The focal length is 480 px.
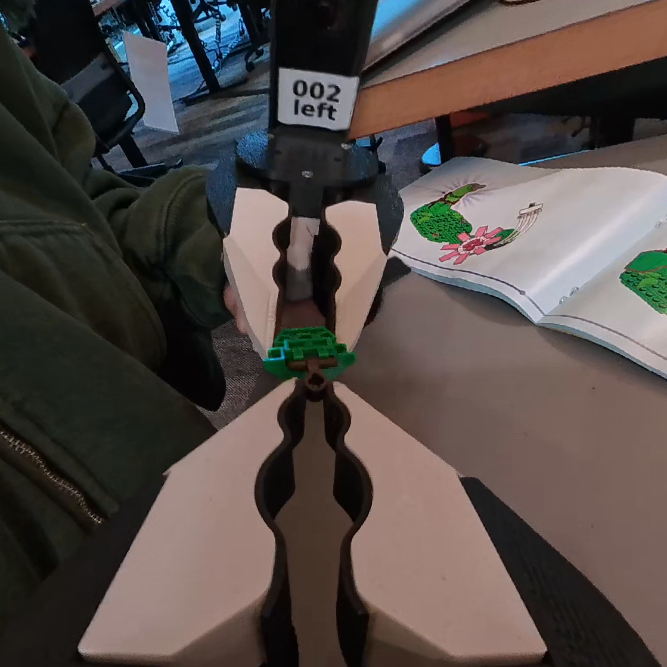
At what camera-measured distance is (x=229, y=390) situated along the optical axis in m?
1.371

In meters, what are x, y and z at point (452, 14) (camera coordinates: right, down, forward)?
(0.094, -0.246, 0.455)

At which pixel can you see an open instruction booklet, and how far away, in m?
(642, 289), 0.256 m

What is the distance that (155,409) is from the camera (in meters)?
0.236

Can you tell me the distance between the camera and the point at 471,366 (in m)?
0.264

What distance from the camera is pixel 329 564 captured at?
0.655 feet

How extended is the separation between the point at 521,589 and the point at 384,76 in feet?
1.301

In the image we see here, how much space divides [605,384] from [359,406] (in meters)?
0.165

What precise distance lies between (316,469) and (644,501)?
144 millimetres

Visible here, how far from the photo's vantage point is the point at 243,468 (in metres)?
0.094

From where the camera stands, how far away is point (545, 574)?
0.230ft

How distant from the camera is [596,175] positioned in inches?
13.68

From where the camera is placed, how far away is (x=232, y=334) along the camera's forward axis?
1593 millimetres

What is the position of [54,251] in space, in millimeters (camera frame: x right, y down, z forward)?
(-130, -34, 230)
